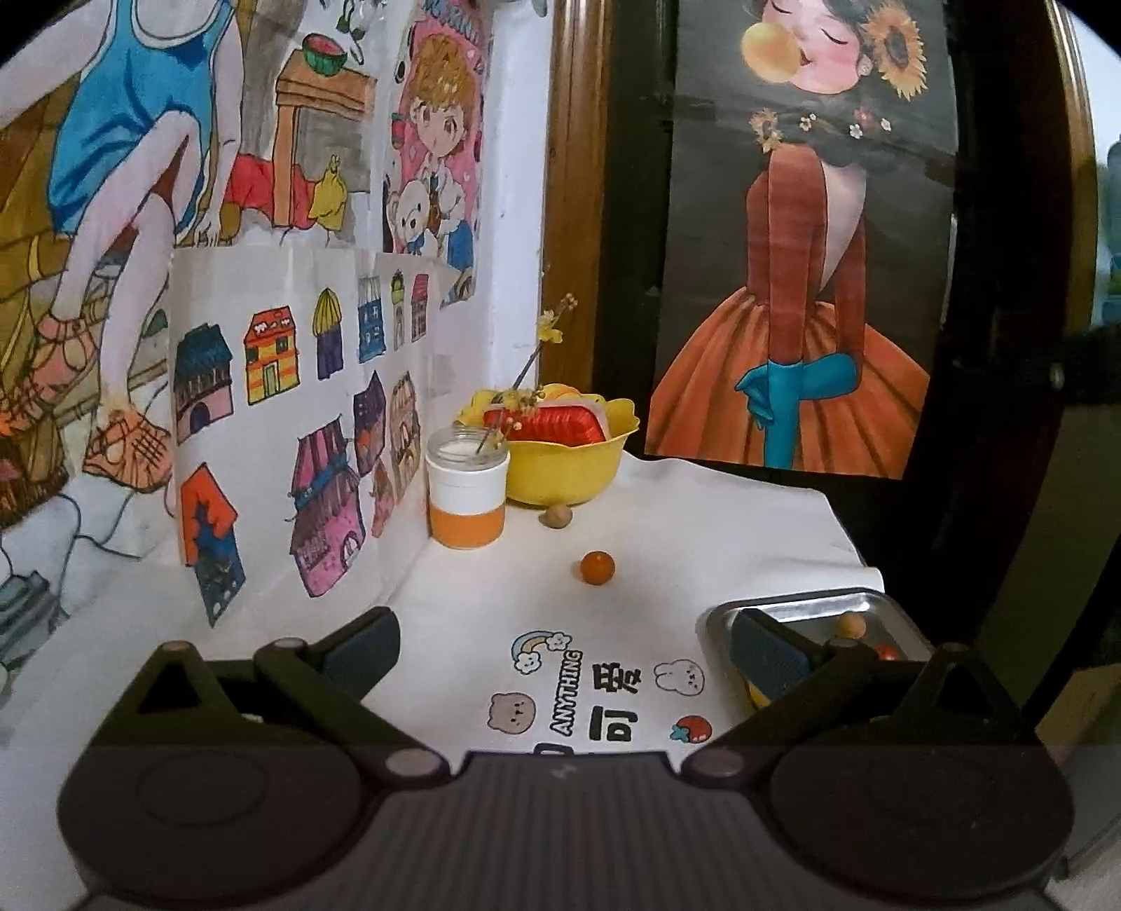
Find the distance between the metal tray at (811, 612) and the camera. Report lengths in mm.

438

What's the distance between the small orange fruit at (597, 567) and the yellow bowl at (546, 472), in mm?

130

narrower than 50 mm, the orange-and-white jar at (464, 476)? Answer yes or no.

No

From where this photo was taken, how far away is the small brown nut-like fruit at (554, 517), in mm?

565

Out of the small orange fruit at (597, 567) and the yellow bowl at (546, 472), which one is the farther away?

yellow bowl

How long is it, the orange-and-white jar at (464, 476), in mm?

125

